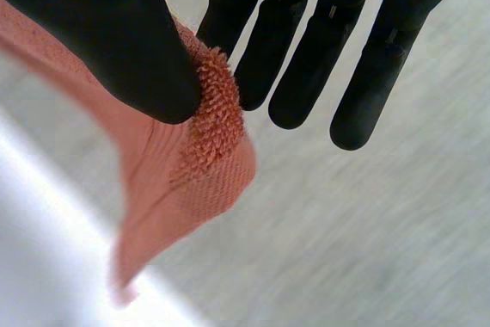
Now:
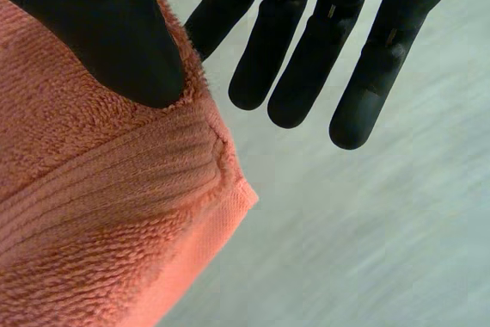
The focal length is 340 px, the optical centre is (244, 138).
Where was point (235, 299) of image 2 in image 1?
[375, 240]
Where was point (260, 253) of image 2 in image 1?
[393, 189]
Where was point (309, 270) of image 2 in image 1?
[451, 199]
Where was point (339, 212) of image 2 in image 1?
[473, 130]
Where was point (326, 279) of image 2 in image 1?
[472, 205]
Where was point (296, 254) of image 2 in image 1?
[432, 184]
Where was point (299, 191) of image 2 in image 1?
[422, 117]
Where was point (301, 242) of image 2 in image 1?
[435, 170]
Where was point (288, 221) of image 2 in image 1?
[416, 151]
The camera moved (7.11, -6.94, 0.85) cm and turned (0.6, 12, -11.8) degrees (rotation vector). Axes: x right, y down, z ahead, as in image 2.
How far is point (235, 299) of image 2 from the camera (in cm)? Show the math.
Same point in image 1: (375, 240)
Lens distortion: small
Without the rotation = (375, 240) rotated by (-0.6, -12, 11.8) degrees = (277, 255)
Parallax in y = 255 − 299 = -44 px
Pixels from centre = 255 − 138 = 117 px
Depth = (focal length × move down − pixels from centre × move ahead) ÷ parallax = (340 × (-6.94) − 117 × 0.85) ÷ (-44) = (-2359.6 − 99.45) ÷ (-44) = -2459.05 ÷ (-44) = 55.9 cm
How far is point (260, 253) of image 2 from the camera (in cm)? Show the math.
Same point in image 1: (393, 189)
Lens distortion: small
Without the rotation = (393, 189) rotated by (-0.6, -12, 11.8) degrees = (302, 210)
Parallax in y = 210 − 253 = -43 px
Pixels from centre = 210 − 138 = 72 px
Depth = (focal length × move down − pixels from centre × move ahead) ÷ parallax = (340 × (-6.94) − 72 × 0.85) ÷ (-43) = (-2359.6 − 61.2) ÷ (-43) = -2420.8 ÷ (-43) = 56.3 cm
